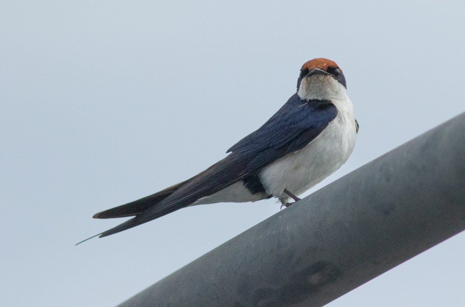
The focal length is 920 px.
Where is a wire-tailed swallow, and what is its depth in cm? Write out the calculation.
Position in the image: (268, 153)
Opposite edges: (100, 237), (352, 106)
Size in the image = sqrt((352 - 100)^2 + (237 - 106)^2) = 284 px
True size ≈ 12.0 cm
Distance from the camera = focal length * true size / size in the image = 920 * 12.0 / 284 = 38.9 cm
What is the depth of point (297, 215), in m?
0.26
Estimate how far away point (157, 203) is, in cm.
35.6
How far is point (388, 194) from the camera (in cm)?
24.1
